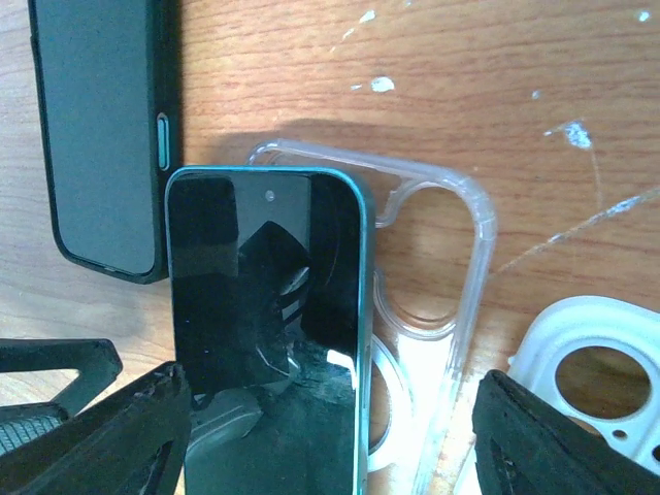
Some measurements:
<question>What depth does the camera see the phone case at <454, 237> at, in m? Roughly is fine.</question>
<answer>It's roughly 0.10 m from the lens.</answer>
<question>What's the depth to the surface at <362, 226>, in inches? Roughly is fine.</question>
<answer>It's about 4 in away.</answer>
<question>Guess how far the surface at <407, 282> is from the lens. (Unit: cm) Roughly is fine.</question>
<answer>That's 11 cm.</answer>
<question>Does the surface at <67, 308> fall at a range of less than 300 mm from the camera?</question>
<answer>Yes.</answer>
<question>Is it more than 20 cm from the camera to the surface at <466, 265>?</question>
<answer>No.</answer>
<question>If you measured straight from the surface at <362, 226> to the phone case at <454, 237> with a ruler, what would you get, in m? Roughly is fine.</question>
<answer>Estimated: 0.03 m.</answer>
